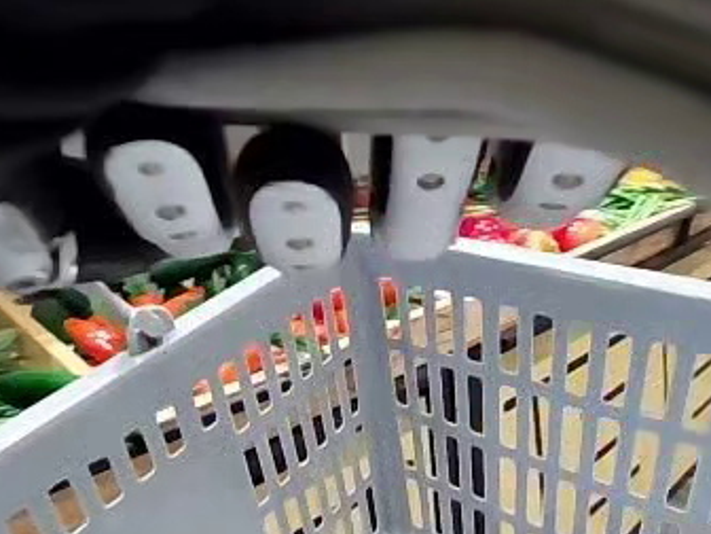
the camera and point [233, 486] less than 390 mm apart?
Yes
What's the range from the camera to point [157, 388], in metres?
Approx. 0.223 m
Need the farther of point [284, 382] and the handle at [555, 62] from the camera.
Point [284, 382]
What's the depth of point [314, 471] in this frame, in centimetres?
Approx. 30.2 cm
